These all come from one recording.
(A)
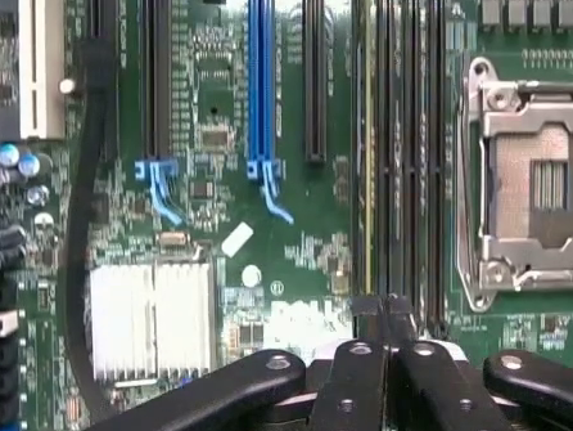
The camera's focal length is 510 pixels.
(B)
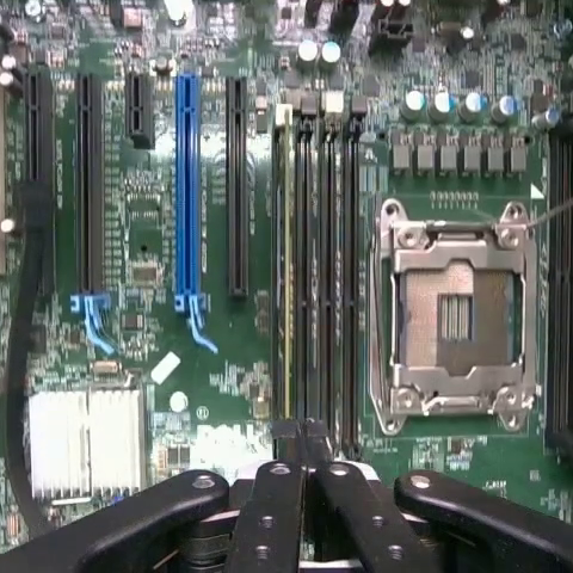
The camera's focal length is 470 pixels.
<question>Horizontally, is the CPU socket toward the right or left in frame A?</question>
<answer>right</answer>
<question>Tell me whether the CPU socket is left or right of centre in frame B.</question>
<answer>right</answer>
